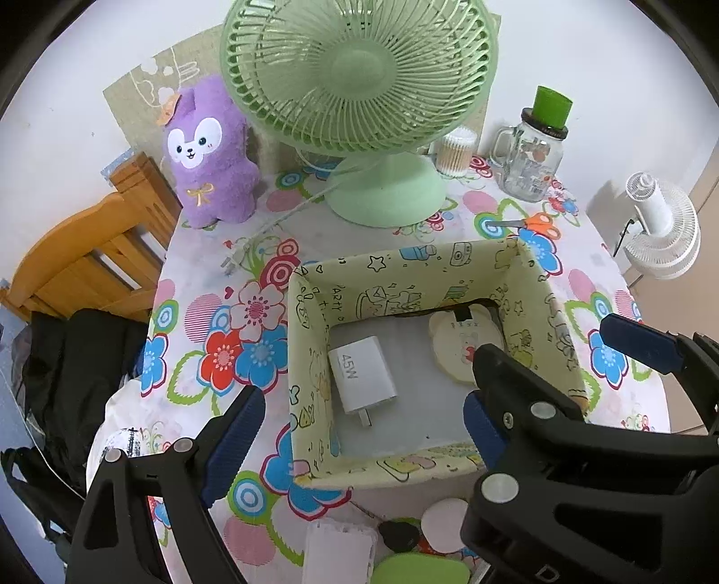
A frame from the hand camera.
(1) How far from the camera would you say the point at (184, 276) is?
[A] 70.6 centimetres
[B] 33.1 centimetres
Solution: B
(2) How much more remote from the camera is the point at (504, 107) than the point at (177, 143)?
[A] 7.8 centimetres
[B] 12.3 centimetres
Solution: A
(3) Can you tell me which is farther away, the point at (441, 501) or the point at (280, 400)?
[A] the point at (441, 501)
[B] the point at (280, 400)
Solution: B
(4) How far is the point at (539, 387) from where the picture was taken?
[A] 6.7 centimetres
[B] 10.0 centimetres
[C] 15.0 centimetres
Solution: A
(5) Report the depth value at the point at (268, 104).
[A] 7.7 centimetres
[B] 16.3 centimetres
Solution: B
